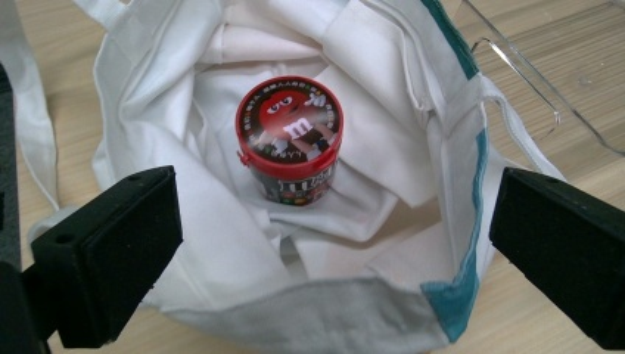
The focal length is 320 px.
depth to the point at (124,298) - 7cm
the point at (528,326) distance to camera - 22cm
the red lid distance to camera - 18cm
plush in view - N
